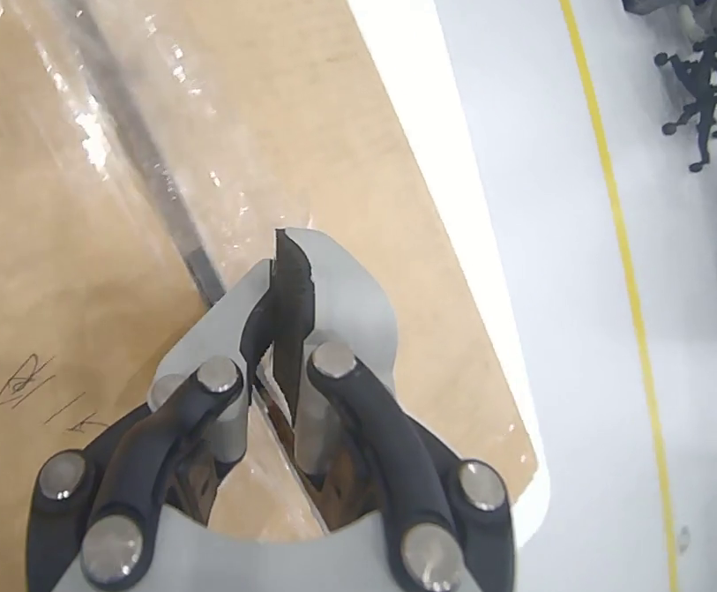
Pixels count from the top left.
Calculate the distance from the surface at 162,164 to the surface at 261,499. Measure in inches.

5.0 in

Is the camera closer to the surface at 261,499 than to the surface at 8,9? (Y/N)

N

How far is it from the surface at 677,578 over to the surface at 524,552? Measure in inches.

60.9 in

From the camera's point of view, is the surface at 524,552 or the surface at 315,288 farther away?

The surface at 524,552

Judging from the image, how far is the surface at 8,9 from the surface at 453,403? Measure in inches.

9.2 in

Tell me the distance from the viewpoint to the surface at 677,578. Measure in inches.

97.2 in

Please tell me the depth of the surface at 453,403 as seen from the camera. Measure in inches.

8.5 in

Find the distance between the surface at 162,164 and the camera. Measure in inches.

5.3 in

